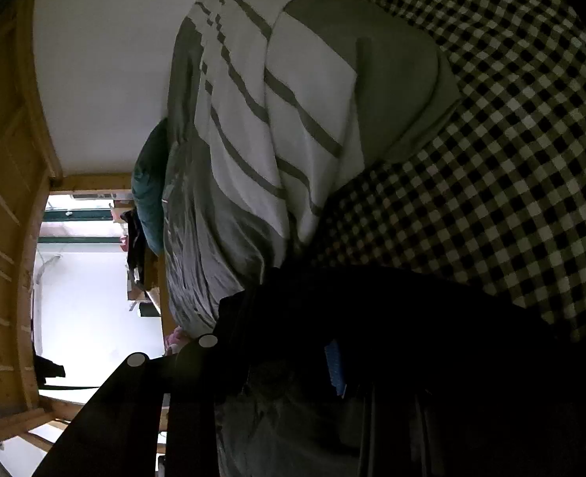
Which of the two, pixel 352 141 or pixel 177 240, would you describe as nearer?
pixel 352 141

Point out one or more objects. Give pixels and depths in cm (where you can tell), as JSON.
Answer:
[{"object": "white striped cloth", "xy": [272, 113], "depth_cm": 17.4}, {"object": "grey blanket", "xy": [198, 259]}, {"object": "checked sheet", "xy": [506, 161]}, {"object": "teal pillow", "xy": [151, 188], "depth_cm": 74.0}]

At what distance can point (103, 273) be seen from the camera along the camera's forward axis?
1.884 m

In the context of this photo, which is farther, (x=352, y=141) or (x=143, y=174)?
(x=143, y=174)

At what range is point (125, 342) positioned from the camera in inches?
70.11

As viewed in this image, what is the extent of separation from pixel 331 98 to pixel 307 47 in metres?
0.043

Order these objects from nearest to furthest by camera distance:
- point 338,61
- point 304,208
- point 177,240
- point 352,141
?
point 338,61 → point 352,141 → point 304,208 → point 177,240

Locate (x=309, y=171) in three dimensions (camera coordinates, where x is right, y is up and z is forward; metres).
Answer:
(0.014, 0.056, 0.197)

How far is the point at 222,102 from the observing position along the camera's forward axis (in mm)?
219

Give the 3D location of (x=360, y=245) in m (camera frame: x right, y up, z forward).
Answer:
(0.062, -0.006, 0.217)

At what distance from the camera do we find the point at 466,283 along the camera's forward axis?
5.00 inches

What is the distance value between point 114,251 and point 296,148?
257.6cm

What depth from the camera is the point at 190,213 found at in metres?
0.461

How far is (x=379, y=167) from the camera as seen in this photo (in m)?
0.195

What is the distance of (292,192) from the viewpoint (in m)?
0.225

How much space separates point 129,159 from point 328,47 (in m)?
1.299

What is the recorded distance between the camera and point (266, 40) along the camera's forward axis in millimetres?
149

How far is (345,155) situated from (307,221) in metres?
0.081
